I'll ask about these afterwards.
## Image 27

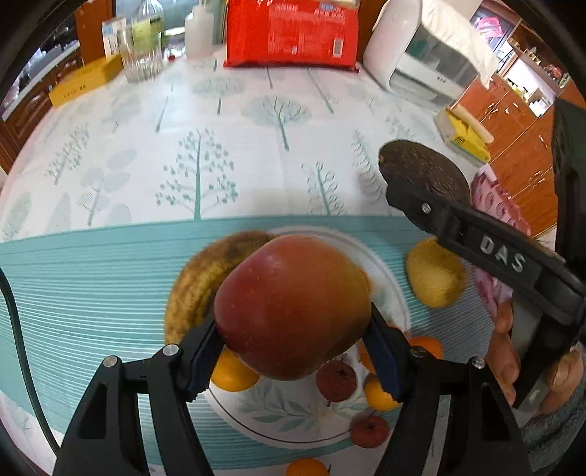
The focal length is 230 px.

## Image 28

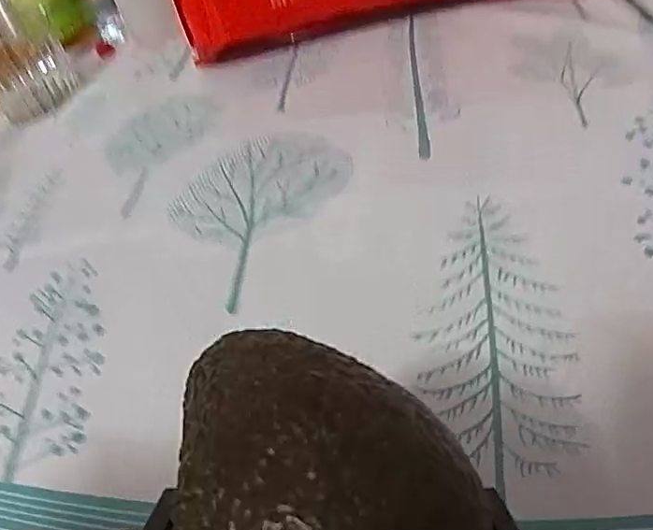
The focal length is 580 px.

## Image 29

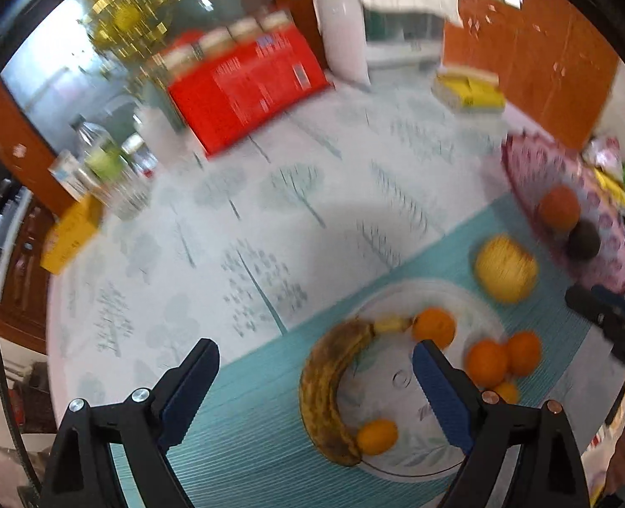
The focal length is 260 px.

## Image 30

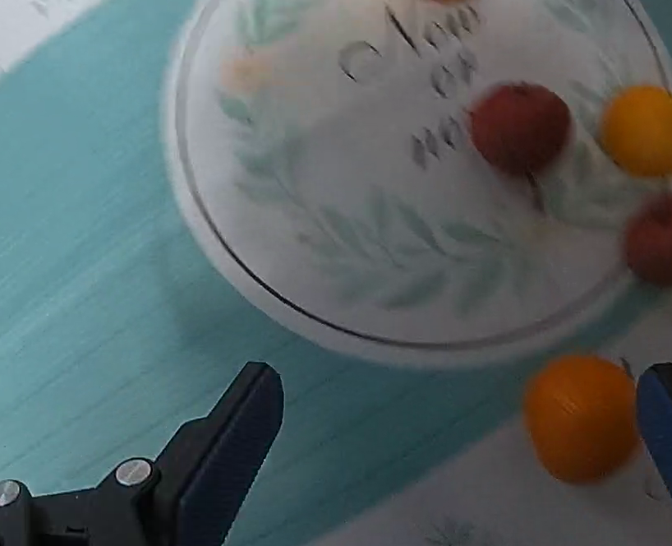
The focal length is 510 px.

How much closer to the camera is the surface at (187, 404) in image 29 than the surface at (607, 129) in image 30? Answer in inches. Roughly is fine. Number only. 3
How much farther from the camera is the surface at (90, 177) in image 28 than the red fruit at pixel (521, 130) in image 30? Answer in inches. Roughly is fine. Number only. 9
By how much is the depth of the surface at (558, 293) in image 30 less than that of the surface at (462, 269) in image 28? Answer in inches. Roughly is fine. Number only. 3
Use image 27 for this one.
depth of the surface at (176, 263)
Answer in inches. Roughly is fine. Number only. 7
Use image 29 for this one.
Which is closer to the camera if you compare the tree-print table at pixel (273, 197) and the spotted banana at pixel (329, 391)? spotted banana
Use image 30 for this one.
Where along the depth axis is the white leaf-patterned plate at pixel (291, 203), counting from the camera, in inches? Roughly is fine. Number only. 7
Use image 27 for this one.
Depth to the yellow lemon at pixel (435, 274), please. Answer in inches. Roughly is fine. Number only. 7
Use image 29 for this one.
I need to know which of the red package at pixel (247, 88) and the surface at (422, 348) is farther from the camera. red package at pixel (247, 88)
